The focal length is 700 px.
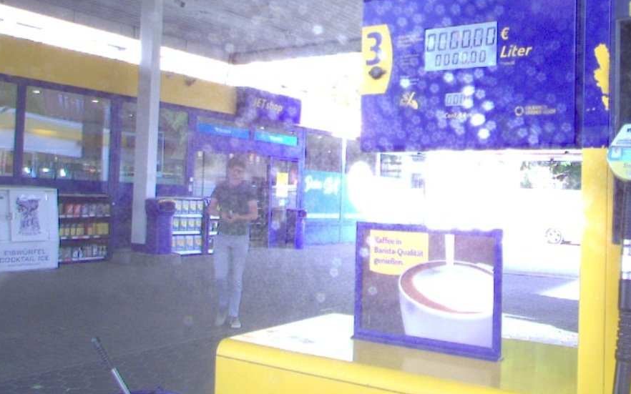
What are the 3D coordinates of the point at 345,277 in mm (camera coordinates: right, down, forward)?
(529, 1338, 12328)

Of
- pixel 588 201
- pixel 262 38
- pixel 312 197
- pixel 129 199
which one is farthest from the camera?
pixel 312 197

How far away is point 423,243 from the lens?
70.0ft

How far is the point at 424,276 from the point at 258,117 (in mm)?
5416

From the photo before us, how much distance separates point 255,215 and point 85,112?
961 cm

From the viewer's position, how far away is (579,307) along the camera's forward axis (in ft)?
32.5

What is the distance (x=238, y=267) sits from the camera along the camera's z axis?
26.0 ft

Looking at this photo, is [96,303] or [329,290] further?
[329,290]

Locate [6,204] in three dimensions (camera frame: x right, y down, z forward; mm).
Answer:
(-4480, 96, 10472)

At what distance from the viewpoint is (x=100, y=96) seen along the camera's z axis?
41.8ft

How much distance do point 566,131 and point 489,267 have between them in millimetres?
14880

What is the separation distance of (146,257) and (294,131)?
21.8ft

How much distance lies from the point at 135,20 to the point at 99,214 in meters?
4.51

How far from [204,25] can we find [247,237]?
26.4 feet

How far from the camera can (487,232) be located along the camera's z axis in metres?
27.6

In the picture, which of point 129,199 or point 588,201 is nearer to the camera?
point 588,201

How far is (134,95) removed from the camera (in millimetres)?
13207

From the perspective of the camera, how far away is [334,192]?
1883 centimetres

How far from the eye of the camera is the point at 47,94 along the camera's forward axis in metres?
13.4

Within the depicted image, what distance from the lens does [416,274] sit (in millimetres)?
13225

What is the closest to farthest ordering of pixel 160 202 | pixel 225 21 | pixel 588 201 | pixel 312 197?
pixel 588 201, pixel 160 202, pixel 225 21, pixel 312 197

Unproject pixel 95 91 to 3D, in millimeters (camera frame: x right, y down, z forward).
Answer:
(-3894, -1820, 12641)

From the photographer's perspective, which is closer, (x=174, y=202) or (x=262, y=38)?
(x=174, y=202)
